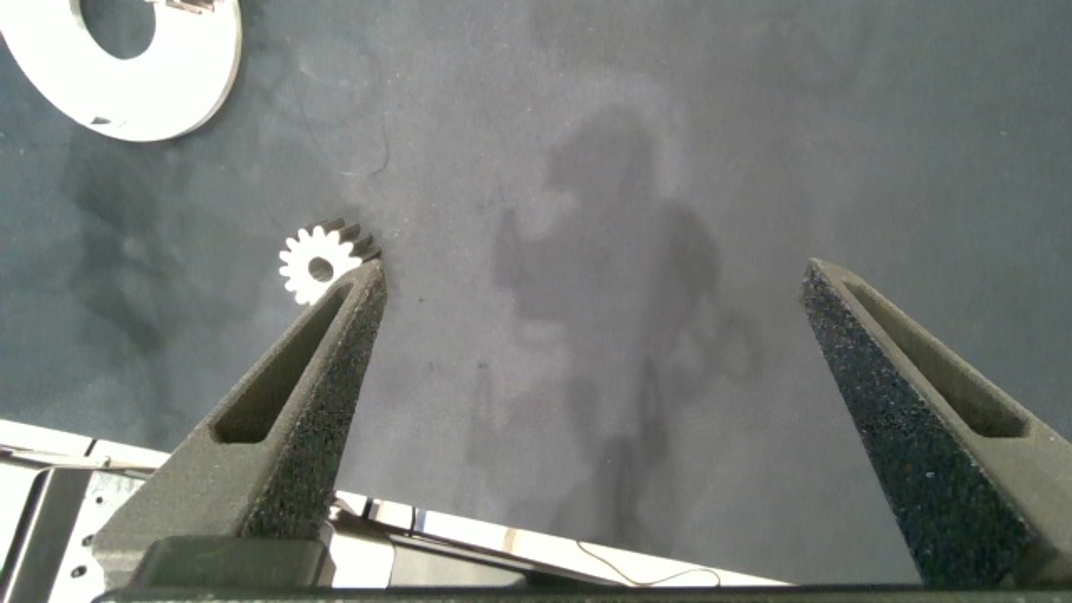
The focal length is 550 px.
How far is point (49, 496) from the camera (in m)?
0.466
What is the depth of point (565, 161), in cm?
31.1
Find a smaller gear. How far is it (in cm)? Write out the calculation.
Position in the image: (325, 252)
Endpoints: (284, 283), (359, 227)
Size in pixels = sqrt((359 - 284)**2 + (283 - 227)**2) = 94 px
Physical size ~ 5.4 cm
Depth = focal length * physical size / size in pixels = 550 * 5.4 / 94 = 31.6 cm
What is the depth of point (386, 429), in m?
0.375
